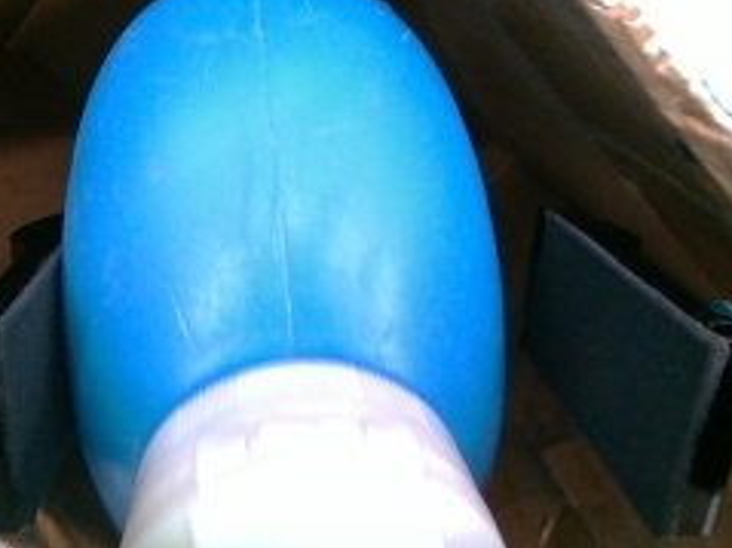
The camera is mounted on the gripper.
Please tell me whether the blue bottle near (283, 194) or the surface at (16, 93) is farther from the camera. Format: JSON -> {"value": "surface at (16, 93)"}
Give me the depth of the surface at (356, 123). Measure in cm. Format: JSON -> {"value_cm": 7.8}
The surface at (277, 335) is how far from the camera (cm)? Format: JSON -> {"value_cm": 7.1}
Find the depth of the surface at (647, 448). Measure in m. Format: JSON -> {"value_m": 0.087}
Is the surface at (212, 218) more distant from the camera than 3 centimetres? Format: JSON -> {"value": true}
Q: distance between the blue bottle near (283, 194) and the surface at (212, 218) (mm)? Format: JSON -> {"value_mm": 8}
